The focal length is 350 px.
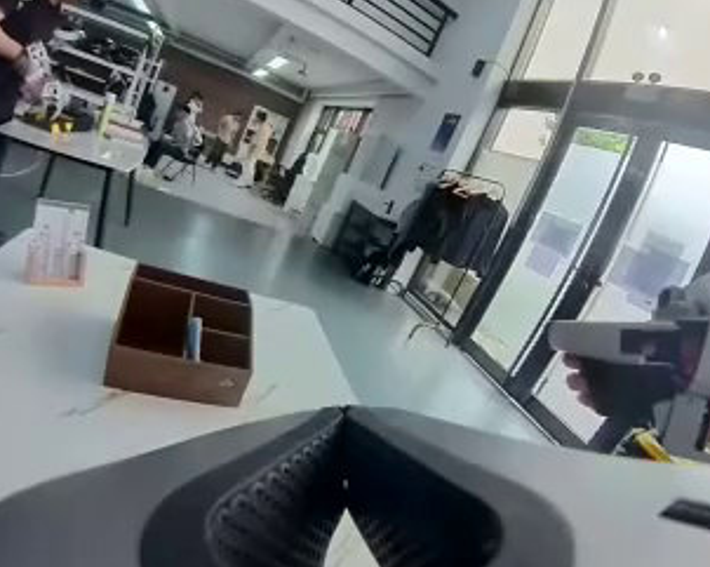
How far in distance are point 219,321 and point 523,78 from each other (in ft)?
13.728

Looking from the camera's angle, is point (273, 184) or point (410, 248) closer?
point (410, 248)

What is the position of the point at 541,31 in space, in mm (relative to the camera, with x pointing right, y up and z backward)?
(2181, 2783, -3199)

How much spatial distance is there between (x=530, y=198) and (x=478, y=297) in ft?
3.340

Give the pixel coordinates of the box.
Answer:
(184, 335)

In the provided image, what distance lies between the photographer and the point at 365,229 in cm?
412.9

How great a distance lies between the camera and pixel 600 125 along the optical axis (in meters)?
2.479

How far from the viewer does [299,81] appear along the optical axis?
529.7 cm

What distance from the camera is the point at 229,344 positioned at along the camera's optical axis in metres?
0.507

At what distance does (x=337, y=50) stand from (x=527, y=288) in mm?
3447

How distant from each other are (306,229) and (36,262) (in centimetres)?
458.9

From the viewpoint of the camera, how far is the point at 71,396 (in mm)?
365

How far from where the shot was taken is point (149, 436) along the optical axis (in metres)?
0.385

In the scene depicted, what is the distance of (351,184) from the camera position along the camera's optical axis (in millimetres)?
4352

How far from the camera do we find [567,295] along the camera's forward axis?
259.6 cm

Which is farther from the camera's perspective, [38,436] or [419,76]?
[419,76]

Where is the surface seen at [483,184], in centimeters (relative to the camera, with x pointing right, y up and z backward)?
(121.6, 91.0, -317.4)

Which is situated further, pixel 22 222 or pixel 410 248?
pixel 410 248
